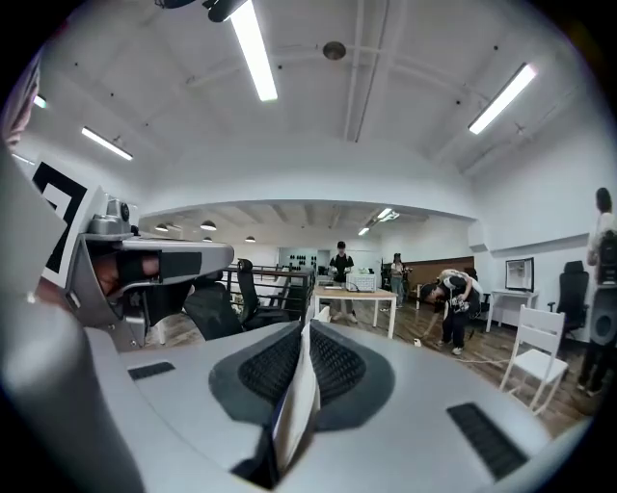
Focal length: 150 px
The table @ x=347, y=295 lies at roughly 1837 mm from the camera.
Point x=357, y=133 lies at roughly 1902 mm from the camera.
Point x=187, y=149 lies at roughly 2280 mm from the camera.
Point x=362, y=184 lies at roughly 2001 mm from the camera.
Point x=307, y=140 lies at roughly 2111 mm from the camera.
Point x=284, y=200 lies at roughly 2100 mm from the camera.
